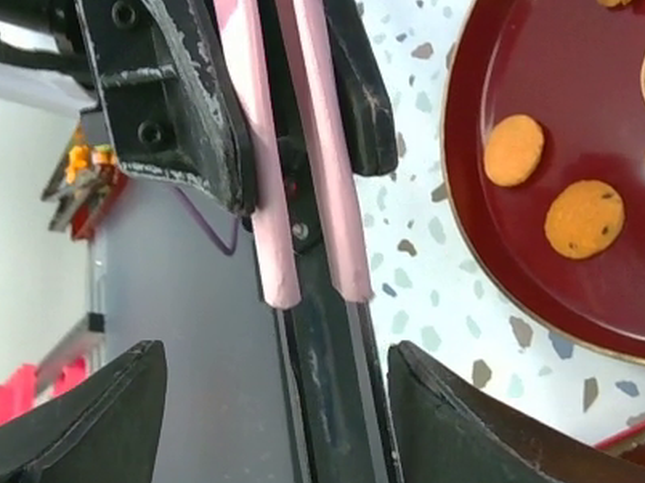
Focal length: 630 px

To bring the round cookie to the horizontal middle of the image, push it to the left.
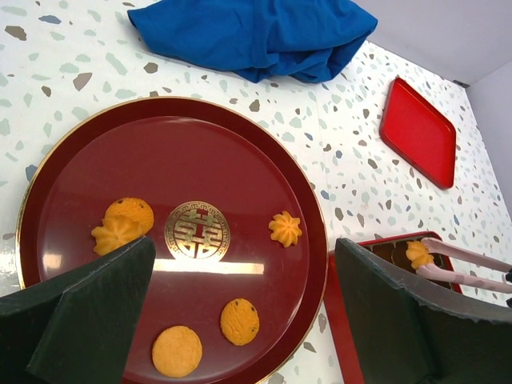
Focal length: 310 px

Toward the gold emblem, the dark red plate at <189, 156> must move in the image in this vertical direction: down.
